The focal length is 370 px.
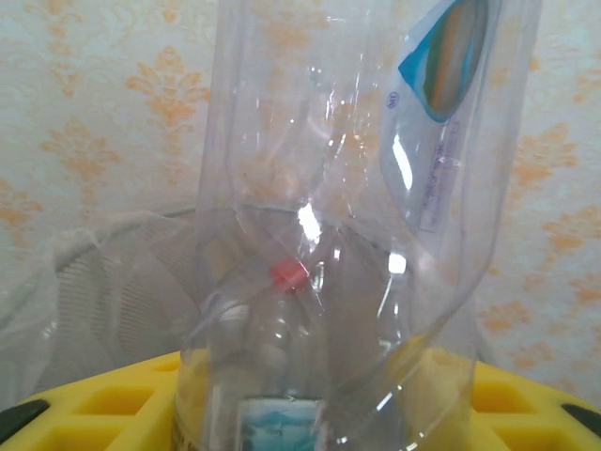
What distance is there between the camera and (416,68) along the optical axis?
0.784ft

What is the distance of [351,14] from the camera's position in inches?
8.67

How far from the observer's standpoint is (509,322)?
0.410 metres

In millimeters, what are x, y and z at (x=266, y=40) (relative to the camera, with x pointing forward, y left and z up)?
(227, 18, 115)

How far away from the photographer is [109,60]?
0.808ft

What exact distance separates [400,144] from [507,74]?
0.082 meters

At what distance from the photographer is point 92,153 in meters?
0.288

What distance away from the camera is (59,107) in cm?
26.6

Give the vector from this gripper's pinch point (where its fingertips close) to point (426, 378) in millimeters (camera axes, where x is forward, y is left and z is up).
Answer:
(-20, -25, 4)

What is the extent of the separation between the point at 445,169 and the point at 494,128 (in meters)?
0.044

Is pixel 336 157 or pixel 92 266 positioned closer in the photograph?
pixel 92 266

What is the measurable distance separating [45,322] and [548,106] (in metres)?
0.348

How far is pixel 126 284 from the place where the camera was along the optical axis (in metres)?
0.235

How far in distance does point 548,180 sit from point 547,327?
20.5 centimetres

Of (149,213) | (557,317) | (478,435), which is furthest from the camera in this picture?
(557,317)

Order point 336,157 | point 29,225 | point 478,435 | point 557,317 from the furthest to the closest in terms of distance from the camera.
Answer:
1. point 557,317
2. point 29,225
3. point 336,157
4. point 478,435

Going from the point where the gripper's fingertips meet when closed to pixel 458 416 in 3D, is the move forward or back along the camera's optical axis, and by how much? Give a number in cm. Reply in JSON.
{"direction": "back", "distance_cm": 3.4}

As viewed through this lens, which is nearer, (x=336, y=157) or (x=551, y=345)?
(x=336, y=157)

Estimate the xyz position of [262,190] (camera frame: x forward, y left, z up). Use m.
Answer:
(0.275, 0.025, 0.027)

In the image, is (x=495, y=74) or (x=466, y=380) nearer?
(x=466, y=380)

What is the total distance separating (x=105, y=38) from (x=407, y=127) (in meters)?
0.211

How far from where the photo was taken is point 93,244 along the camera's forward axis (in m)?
0.213

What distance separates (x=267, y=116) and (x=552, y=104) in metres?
0.205

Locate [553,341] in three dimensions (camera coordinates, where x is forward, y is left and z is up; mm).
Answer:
(430, -303, -135)

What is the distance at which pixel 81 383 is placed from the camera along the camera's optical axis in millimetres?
70

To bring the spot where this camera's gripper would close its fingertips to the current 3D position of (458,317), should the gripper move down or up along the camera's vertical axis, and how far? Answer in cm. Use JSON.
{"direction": "down", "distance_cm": 6.2}

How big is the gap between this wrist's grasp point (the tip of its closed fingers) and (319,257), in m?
0.171
